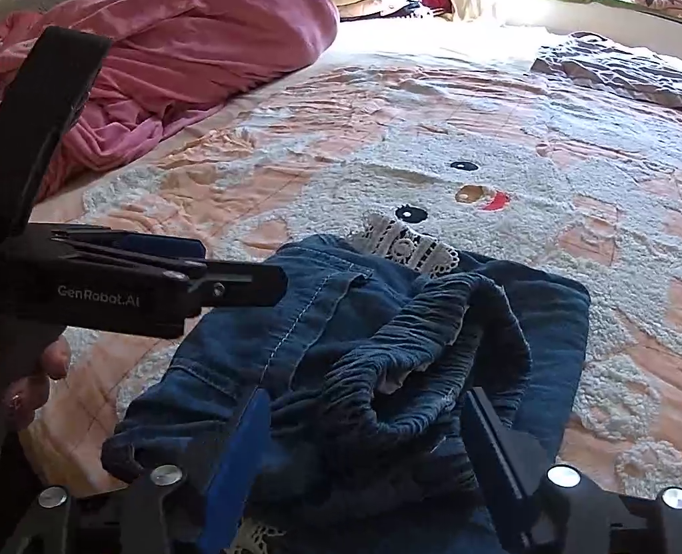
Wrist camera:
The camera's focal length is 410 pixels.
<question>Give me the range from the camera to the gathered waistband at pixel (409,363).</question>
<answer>about 14.8 cm</answer>
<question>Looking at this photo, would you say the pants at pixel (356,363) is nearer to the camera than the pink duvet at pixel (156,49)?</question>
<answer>yes</answer>
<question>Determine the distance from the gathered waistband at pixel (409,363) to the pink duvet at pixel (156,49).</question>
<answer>about 81.2 cm</answer>
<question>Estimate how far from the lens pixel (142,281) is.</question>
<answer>about 10.9 cm</answer>
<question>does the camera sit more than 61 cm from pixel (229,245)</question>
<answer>no</answer>
